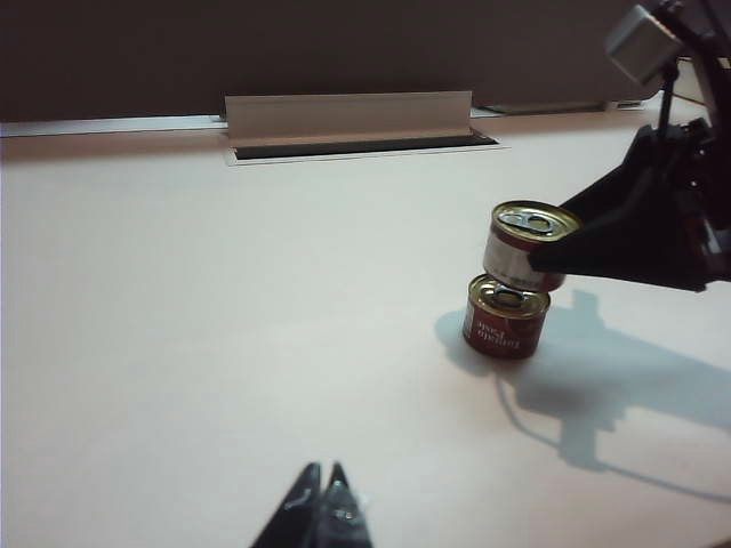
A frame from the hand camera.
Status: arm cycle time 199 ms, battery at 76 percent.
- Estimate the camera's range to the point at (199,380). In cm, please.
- Around 31.9 centimetres
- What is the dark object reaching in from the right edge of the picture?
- It is a robot gripper.
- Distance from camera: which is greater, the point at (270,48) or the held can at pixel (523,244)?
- The point at (270,48)
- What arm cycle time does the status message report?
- The reported arm cycle time is 199 ms.
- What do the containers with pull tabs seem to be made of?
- Metal
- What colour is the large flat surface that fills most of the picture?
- White
